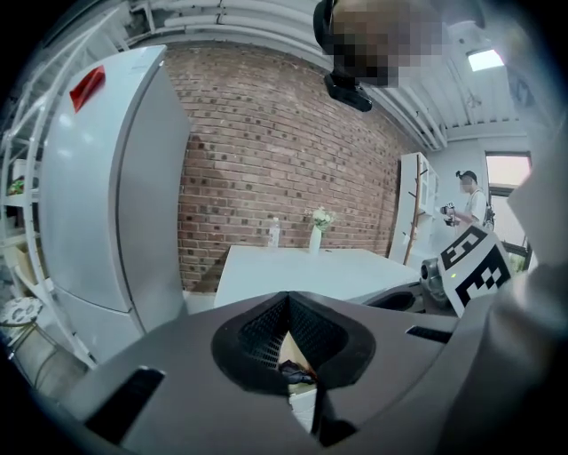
Q: Which is further off, the vase at (317, 235) or point (344, 237)?
A: point (344, 237)
Q: Taking 40 centimetres as the threshold, is the bottle at (272, 233) beyond it from the camera? (Y/N)
A: Y
Q: I need to know if point (365, 209) is closer than 200 centimetres to the camera. (Y/N)
A: Y
Q: How far back from the lens is point (221, 139) in cm?
A: 71.2 centimetres
